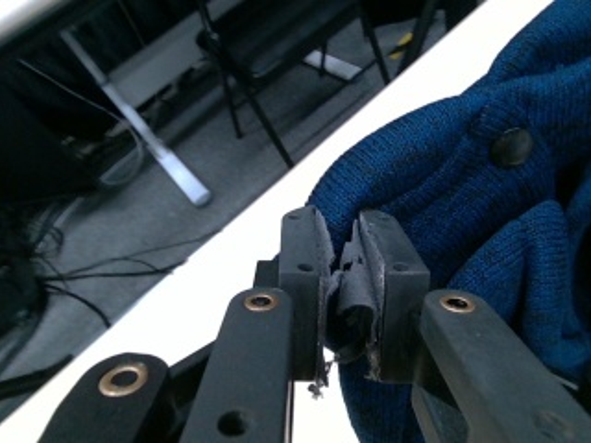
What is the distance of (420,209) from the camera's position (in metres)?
0.107

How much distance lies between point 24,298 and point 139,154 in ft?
2.422

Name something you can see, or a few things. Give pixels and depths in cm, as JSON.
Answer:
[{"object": "grey floor", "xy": [96, 229], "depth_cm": 164.7}, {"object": "knit", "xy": [427, 174], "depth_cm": 10.3}]

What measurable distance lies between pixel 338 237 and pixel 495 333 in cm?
4.9

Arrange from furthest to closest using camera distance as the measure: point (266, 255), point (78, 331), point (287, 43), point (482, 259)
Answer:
point (78, 331) > point (287, 43) > point (266, 255) > point (482, 259)

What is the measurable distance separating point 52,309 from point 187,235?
571mm

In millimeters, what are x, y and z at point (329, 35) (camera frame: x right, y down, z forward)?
(93, -507, 1089)

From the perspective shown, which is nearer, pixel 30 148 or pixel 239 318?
pixel 239 318

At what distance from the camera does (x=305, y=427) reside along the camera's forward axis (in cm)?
28.5

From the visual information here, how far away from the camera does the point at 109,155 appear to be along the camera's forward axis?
1.932m

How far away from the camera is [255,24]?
3.782 feet

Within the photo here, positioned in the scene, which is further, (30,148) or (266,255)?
(30,148)

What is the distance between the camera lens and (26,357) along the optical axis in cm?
137.7

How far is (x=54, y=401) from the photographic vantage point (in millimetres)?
378

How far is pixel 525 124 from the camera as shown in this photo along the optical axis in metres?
0.106

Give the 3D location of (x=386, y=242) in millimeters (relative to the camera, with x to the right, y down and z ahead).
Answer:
(20, 5, 86)

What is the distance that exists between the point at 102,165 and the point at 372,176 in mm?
2044

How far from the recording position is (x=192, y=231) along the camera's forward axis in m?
1.447
